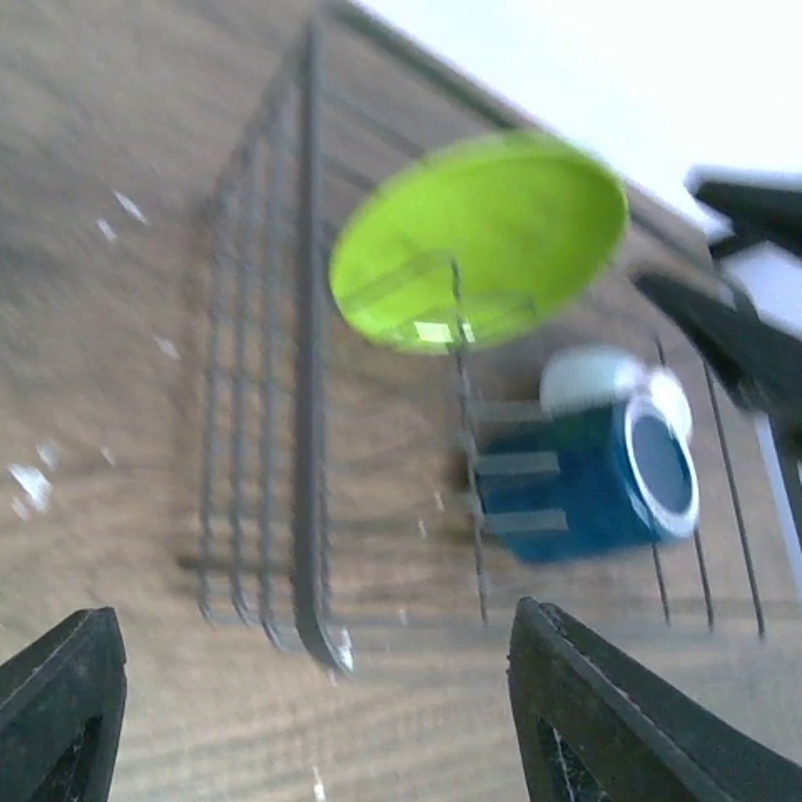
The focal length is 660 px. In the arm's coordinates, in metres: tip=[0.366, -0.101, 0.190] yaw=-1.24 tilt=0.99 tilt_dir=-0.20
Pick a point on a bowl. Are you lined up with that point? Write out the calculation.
Bowl: pixel (470, 246)
Going straight down, the gripper lands at: (12, 656)
Error right in the image ≈ 0.175 m
Error up in the image ≈ 0.195 m
Image right, in the arm's axes = (cos(yaw), sin(yaw)) = (cos(-1.24), sin(-1.24)) = (0.325, -0.946)
Image up, in the arm's axes = (-sin(yaw), cos(yaw)) = (0.946, 0.325)
Move = error right * image right + error up * image up = 0.175 * (0.325, -0.946) + 0.195 * (0.946, 0.325) = (0.241, -0.102) m
New position = tip + move = (0.366, -0.101) + (0.241, -0.102) = (0.607, -0.203) m
Distance to move = sqrt(0.241^2 + (-0.102)^2) = 0.262 m
Lined up (within 0.02 m)? 0.262 >= 0.02, so no
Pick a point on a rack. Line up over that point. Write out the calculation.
Rack: pixel (348, 542)
Going straight down, the gripper lands at: (12, 656)
Error right in the image ≈ 0.154 m
Error up in the image ≈ 0.054 m
Image right, in the arm's axes = (cos(yaw), sin(yaw)) = (cos(-1.24), sin(-1.24)) = (0.325, -0.946)
Image up, in the arm's axes = (-sin(yaw), cos(yaw)) = (0.946, 0.325)
Move = error right * image right + error up * image up = 0.154 * (0.325, -0.946) + 0.054 * (0.946, 0.325) = (0.101, -0.128) m
New position = tip + move = (0.366, -0.101) + (0.101, -0.128) = (0.467, -0.229) m
Distance to move = sqrt(0.101^2 + (-0.128)^2) = 0.163 m
Lined up before the move (within 0.02 m)? 0.163 >= 0.02, so no
